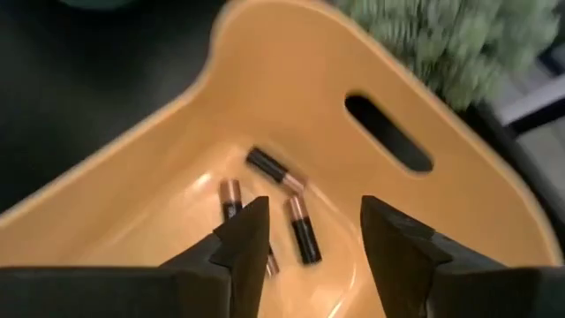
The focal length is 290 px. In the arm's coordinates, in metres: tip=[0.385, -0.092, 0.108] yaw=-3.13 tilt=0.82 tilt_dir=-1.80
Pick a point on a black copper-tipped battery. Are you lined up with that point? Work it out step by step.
Black copper-tipped battery: at (309, 247)
Where the gripper would land if lowered vertically: (266, 244)
Gap right in the image: about 0.028 m
Gap up in the image: about -0.002 m
Image right, in the arm's axes = (cos(yaw), sin(yaw)) = (cos(-3.13), sin(-3.13)) = (-1.000, -0.012)
Image up, in the arm's axes = (-sin(yaw), cos(yaw)) = (0.012, -1.000)
Move = gap right * image right + gap up * image up = 0.028 * (-1.000, -0.012) + (-0.002) * (0.012, -1.000) = (-0.028, 0.002) m
Goal = tip + move = (0.385, -0.092) + (-0.028, 0.002) = (0.357, -0.090) m
Distance to move = sqrt((-0.028)^2 + 0.002^2) = 0.028 m
Lined up (within 0.02 m)? 0.028 >= 0.02, so no
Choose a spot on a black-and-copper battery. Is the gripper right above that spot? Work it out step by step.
Black-and-copper battery: at (230, 189)
Where the gripper would land if lowered vertically: (266, 244)
Gap right in the image: about -0.027 m
Gap up in the image: about 0.032 m
Image right, in the arm's axes = (cos(yaw), sin(yaw)) = (cos(-3.13), sin(-3.13)) = (-1.000, -0.012)
Image up, in the arm's axes = (-sin(yaw), cos(yaw)) = (0.012, -1.000)
Move = gap right * image right + gap up * image up = -0.027 * (-1.000, -0.012) + 0.032 * (0.012, -1.000) = (0.027, -0.032) m
Goal = tip + move = (0.385, -0.092) + (0.027, -0.032) = (0.412, -0.124) m
Distance to move = sqrt(0.027^2 + (-0.032)^2) = 0.042 m
Lined up (within 0.02 m)? 0.042 >= 0.02, so no
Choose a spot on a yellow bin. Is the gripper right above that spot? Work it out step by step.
Yellow bin: at (128, 208)
Where the gripper would land if lowered vertically: (266, 244)
Gap right in the image: about -0.084 m
Gap up in the image: about 0.013 m
Image right, in the arm's axes = (cos(yaw), sin(yaw)) = (cos(-3.13), sin(-3.13)) = (-1.000, -0.012)
Image up, in the arm's axes = (-sin(yaw), cos(yaw)) = (0.012, -1.000)
Move = gap right * image right + gap up * image up = -0.084 * (-1.000, -0.012) + 0.013 * (0.012, -1.000) = (0.084, -0.012) m
Goal = tip + move = (0.385, -0.092) + (0.084, -0.012) = (0.469, -0.104) m
Distance to move = sqrt(0.084^2 + (-0.012)^2) = 0.085 m
Lined up (within 0.02 m)? 0.085 >= 0.02, so no
